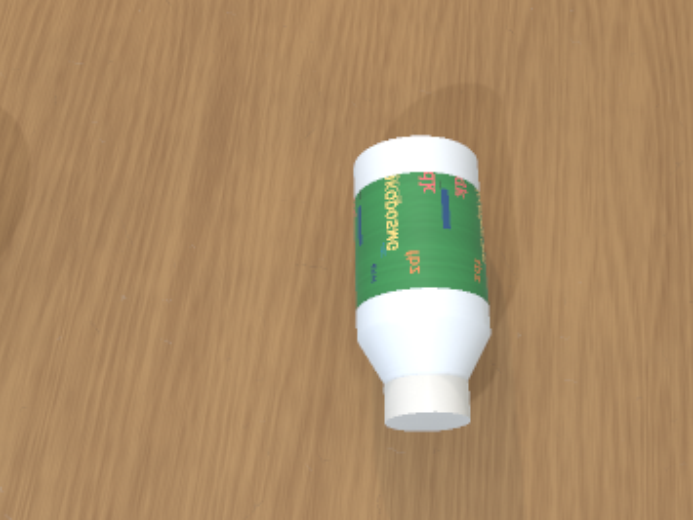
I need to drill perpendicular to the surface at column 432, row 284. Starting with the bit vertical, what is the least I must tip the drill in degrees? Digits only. 6
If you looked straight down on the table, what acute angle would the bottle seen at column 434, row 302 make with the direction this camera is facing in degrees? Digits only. 2
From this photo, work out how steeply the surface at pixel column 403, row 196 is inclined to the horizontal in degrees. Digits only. 16
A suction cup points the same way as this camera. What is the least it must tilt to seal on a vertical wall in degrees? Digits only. 67
